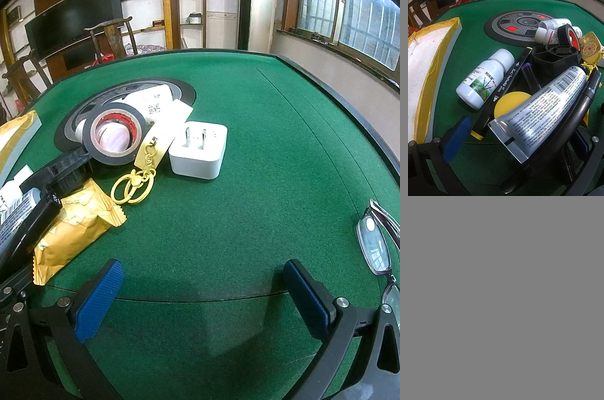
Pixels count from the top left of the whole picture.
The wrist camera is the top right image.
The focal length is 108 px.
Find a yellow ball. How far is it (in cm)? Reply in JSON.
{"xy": [509, 103], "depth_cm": 8.6}
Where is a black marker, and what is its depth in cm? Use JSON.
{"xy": [502, 89], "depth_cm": 11.4}
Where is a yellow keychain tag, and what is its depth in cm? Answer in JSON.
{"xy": [591, 48], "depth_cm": 13.9}
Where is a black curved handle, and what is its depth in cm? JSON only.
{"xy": [580, 110], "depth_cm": 6.9}
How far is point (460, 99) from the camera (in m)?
0.135
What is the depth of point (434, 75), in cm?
11.8
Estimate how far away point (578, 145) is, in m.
0.066
